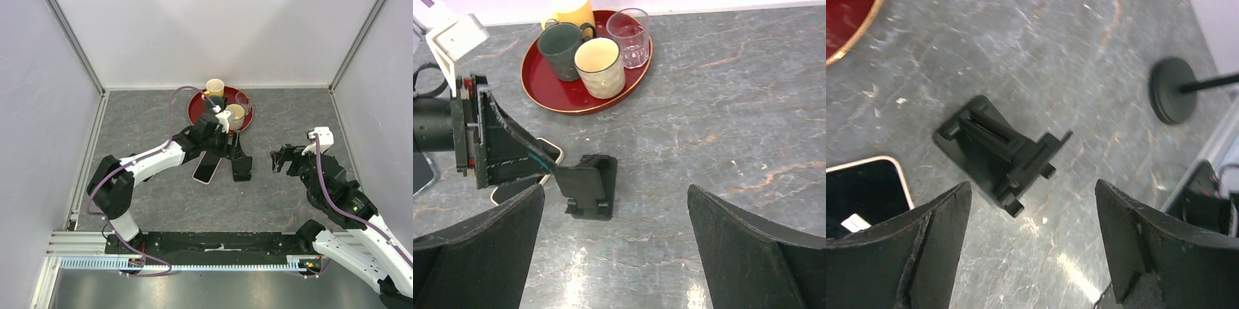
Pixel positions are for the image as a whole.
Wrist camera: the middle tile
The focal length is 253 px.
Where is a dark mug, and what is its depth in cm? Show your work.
Location: (559, 46)
Endpoints: (553, 71), (572, 23)
Size in pixels = sqrt((572 - 553)**2 + (71 - 23)**2) = 52 px
Real size ~ 10.1 cm
Depth = focal length * real size / size in pixels = 253 * 10.1 / 52 = 49.1 cm
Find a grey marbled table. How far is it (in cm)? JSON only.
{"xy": [736, 116], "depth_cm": 45.6}
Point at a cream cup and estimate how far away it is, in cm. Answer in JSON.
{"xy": [599, 64], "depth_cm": 45.9}
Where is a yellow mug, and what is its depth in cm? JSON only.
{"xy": [568, 10], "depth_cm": 50.9}
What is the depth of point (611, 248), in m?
0.400
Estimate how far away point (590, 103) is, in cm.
52.1
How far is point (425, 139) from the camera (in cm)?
24.0
